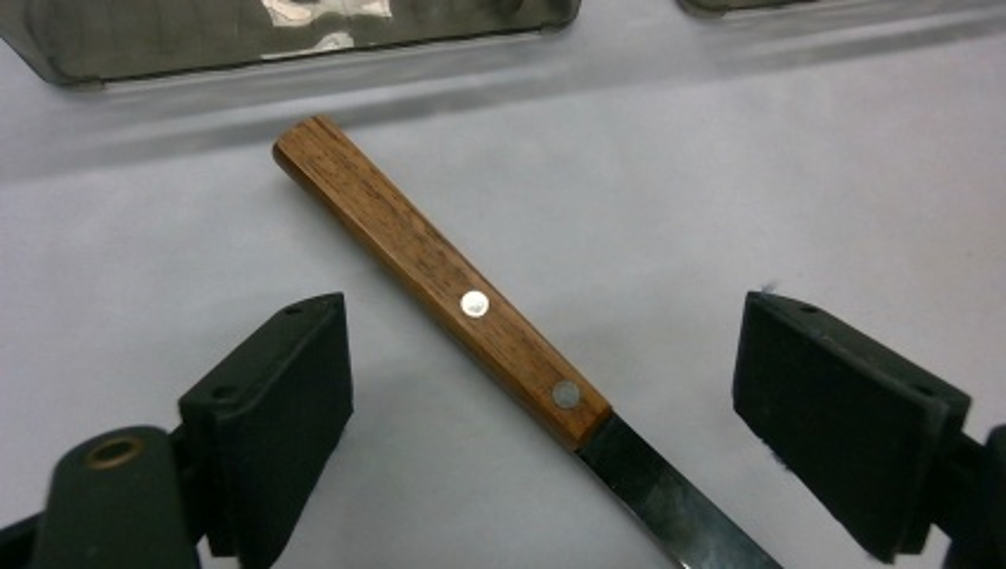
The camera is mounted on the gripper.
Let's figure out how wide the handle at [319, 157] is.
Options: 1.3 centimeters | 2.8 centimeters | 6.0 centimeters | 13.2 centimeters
1.3 centimeters
